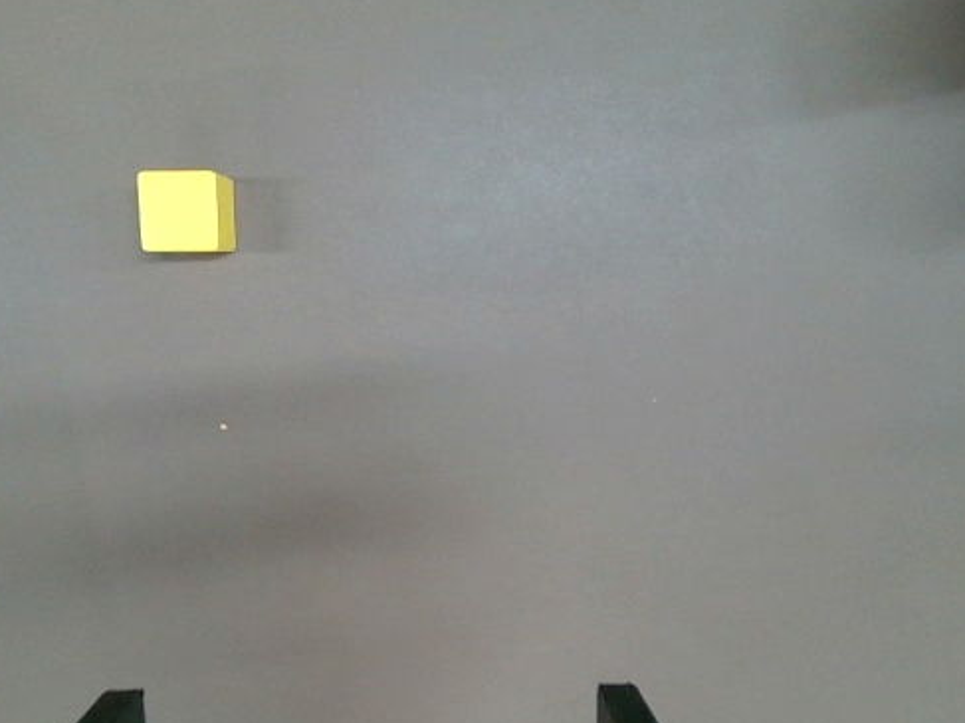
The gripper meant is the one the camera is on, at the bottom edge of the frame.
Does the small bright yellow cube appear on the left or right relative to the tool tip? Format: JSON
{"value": "left"}
